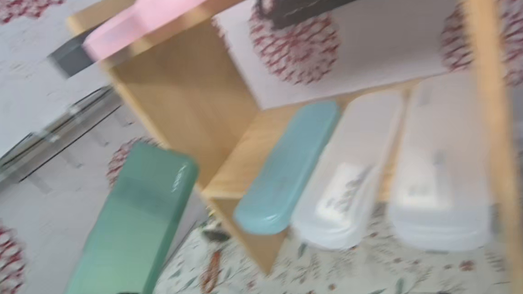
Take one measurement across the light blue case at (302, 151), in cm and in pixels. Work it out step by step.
Actual span ≈ 21.1 cm
Edge pixels: (251, 233), (333, 102)
Apparent span = sqrt((333 - 251)^2 + (233 - 102)^2) = 155 px
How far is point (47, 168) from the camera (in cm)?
63.4
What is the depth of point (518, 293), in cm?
30.3
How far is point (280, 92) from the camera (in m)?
0.767
